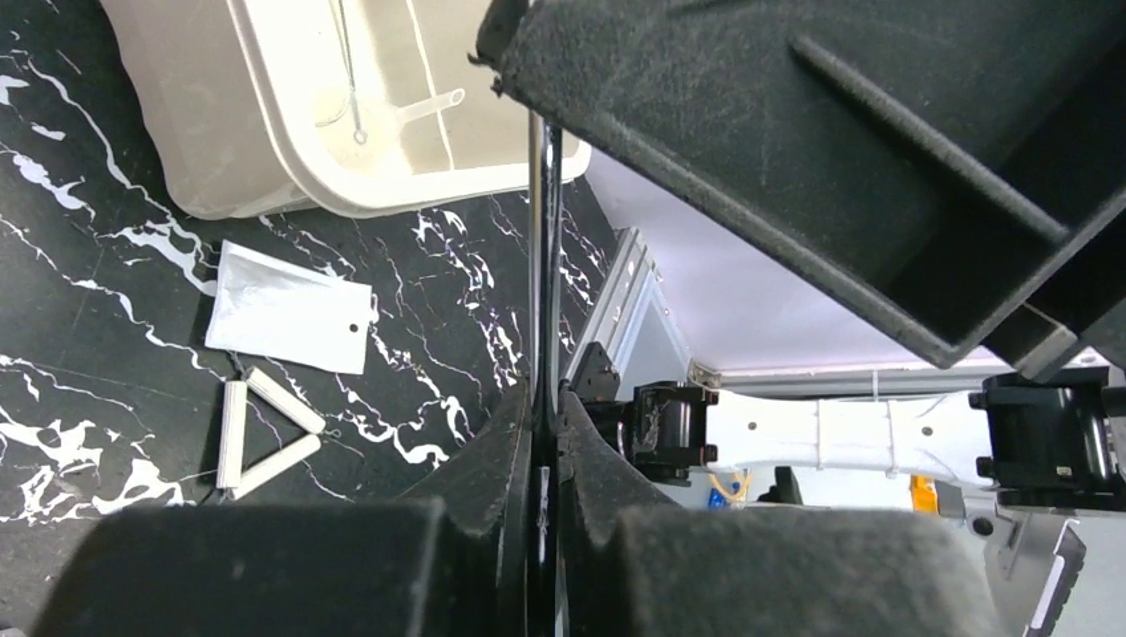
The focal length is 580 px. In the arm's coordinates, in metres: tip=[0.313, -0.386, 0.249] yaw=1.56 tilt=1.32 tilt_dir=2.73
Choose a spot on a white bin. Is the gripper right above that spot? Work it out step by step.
White bin: pixel (237, 63)
Going straight down, the gripper lands at: (543, 392)
Gap right in the image ≈ -0.038 m
Gap up in the image ≈ 0.120 m
Image right, in the arm's axes = (cos(yaw), sin(yaw)) = (cos(1.56), sin(1.56)) = (0.011, 1.000)
Image up, in the arm's axes = (-sin(yaw), cos(yaw)) = (-1.000, 0.011)
Move = gap right * image right + gap up * image up = -0.038 * (0.011, 1.000) + 0.120 * (-1.000, 0.011) = (-0.120, -0.037) m
Target = tip + move = (0.313, -0.386) + (-0.120, -0.037) = (0.193, -0.423) m
Length of the move = sqrt((-0.120)^2 + (-0.037)^2) = 0.126 m
Lined up (within 0.02 m)? 0.126 >= 0.02, so no
